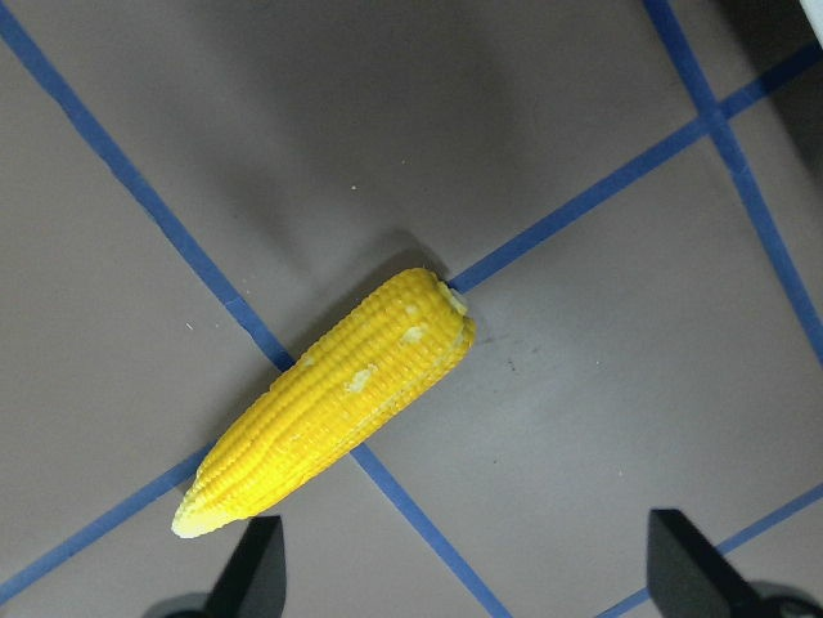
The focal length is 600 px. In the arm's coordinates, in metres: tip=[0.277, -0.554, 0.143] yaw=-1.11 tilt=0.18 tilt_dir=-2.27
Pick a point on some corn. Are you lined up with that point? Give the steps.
Corn: pixel (406, 335)
Spot straight below the gripper: (426, 375)
Error right in the picture: about -0.009 m
Error up in the picture: about 0.019 m
Picture right, in the arm's axes = (cos(yaw), sin(yaw)) = (cos(-1.11), sin(-1.11)) = (0.445, -0.896)
Picture up, in the arm's axes = (-sin(yaw), cos(yaw)) = (0.896, 0.445)
Move = error right * picture right + error up * picture up = -0.009 * (0.445, -0.896) + 0.019 * (0.896, 0.445) = (0.013, 0.017) m
Target = tip + move = (0.277, -0.554) + (0.013, 0.017) = (0.290, -0.537) m
Length of the move = sqrt(0.013^2 + 0.017^2) = 0.021 m
Lined up (within 0.02 m)? 0.021 >= 0.02, so no
